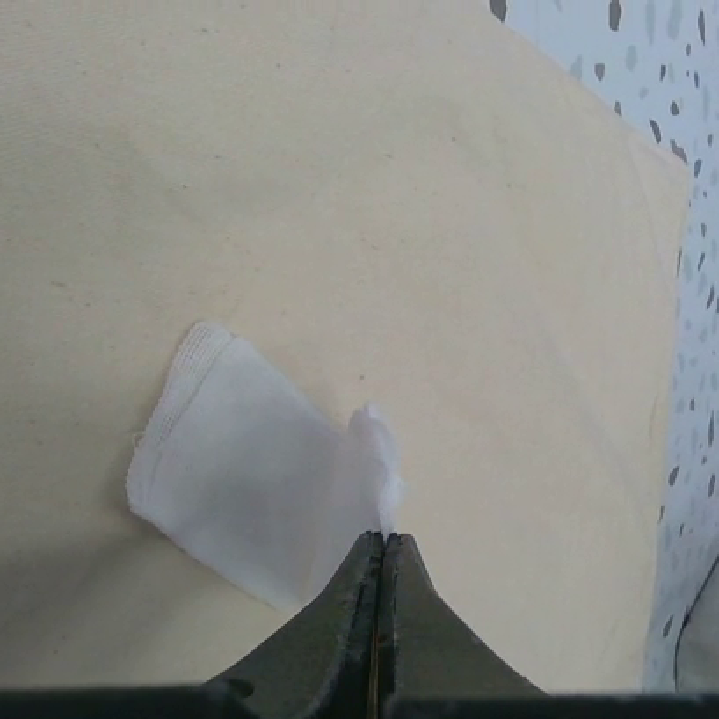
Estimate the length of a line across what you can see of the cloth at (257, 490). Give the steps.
Real size ~ 4.9 cm
Edge pixels: (215, 570), (307, 398)
Size in the image = sqrt((307 - 215)**2 + (570 - 398)**2) = 195 px
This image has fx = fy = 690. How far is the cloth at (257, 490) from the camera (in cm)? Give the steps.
Depth = focal length * real size / size in the image = 690 * 4.9 / 195 = 17.3 cm
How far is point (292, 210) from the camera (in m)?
0.173
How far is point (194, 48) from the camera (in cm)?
14.7
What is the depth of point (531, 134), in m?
0.256
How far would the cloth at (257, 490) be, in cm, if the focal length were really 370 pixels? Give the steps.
Depth = focal length * real size / size in the image = 370 * 4.9 / 195 = 9.3 cm
